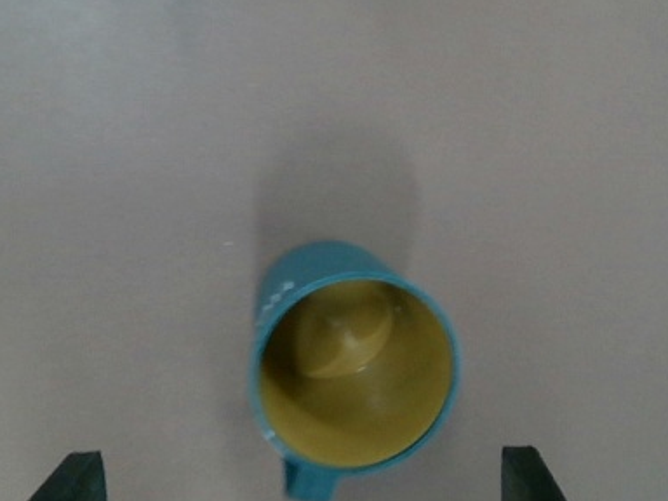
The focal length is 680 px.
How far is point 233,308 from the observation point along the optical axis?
0.337m

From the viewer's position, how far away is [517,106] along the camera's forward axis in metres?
0.339

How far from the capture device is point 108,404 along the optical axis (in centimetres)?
33.7

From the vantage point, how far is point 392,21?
324 mm

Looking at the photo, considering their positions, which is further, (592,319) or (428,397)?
(592,319)

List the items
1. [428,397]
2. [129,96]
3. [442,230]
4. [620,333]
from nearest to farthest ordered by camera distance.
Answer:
[428,397] < [129,96] < [442,230] < [620,333]

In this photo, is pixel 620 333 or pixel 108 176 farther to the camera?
pixel 620 333

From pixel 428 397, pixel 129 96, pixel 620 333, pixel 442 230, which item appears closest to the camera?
pixel 428 397

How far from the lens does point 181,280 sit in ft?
1.088

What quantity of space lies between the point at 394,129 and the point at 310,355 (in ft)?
0.390

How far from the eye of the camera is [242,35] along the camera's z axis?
0.316 meters

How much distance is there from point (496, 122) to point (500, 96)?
13 mm

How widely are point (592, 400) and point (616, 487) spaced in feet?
0.181

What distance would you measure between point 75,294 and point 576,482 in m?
0.286

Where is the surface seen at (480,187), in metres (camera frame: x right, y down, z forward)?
(0.076, -0.033, 0.344)

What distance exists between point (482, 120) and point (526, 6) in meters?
0.062

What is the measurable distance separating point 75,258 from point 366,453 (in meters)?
0.164

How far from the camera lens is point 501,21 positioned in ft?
1.085

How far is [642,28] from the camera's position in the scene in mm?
341

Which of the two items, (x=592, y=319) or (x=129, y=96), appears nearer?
(x=129, y=96)

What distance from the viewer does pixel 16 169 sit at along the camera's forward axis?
1.027 feet

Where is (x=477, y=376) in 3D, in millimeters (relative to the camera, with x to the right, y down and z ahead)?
(77, 67, 360)

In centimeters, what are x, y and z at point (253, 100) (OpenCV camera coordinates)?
(-3.9, -7.2, 32.2)
